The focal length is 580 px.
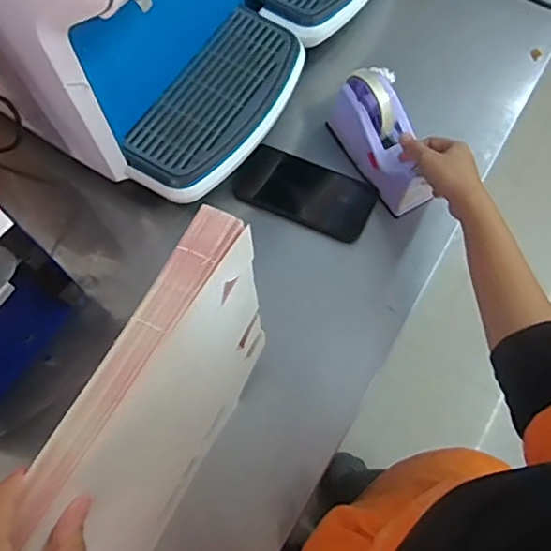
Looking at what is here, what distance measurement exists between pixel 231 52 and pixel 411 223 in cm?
30.4

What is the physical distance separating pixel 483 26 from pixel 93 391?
779 millimetres

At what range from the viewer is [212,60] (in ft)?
2.287

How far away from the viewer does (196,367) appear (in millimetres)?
554

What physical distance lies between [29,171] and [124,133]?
21.0 cm

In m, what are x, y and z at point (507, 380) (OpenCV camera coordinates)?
(0.207, 0.094, 0.514)

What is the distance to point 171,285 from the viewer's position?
0.313 m

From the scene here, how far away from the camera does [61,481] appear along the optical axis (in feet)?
0.923

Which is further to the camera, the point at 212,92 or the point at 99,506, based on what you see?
the point at 212,92

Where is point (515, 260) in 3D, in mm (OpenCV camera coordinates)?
(224, -14, 537)

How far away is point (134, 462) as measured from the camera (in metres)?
0.515

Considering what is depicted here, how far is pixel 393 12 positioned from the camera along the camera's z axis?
840mm

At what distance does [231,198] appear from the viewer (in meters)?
0.725

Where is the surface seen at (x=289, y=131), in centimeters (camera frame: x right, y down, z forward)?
(1.9, -19.9, 79.6)

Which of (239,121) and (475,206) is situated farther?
(239,121)

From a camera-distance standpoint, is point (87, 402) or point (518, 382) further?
point (518, 382)

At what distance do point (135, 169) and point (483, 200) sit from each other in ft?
1.238

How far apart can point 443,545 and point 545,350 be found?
247 mm

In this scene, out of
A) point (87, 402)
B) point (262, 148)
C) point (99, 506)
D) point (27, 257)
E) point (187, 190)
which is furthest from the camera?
point (262, 148)

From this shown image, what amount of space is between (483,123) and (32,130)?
22.91 inches

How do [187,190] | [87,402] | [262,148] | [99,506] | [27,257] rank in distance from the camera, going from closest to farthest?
[87,402]
[99,506]
[27,257]
[187,190]
[262,148]

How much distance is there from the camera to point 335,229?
700mm

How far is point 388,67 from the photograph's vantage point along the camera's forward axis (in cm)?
80.7
